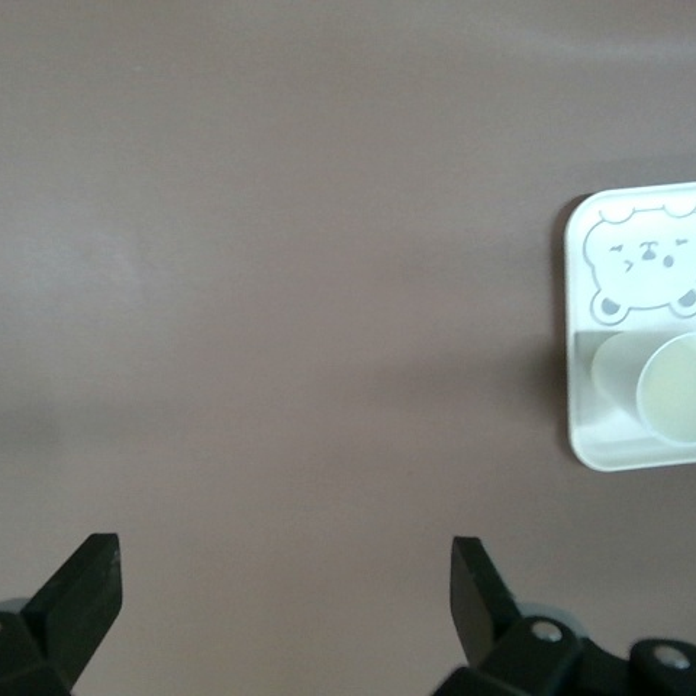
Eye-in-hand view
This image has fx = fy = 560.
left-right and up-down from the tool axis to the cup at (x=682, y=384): 252mm right, 23mm up.
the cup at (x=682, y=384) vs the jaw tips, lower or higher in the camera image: Higher.
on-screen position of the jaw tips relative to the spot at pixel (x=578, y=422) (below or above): Below.
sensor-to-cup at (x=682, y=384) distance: 373mm.
